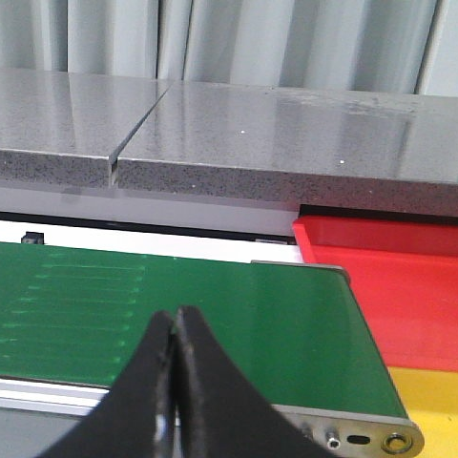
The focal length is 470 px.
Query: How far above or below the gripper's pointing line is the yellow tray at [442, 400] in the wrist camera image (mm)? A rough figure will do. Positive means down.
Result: 170
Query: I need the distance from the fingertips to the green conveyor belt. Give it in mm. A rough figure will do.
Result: 219
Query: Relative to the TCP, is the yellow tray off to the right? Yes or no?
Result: Yes
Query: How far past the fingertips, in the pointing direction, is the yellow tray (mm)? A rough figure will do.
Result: 175
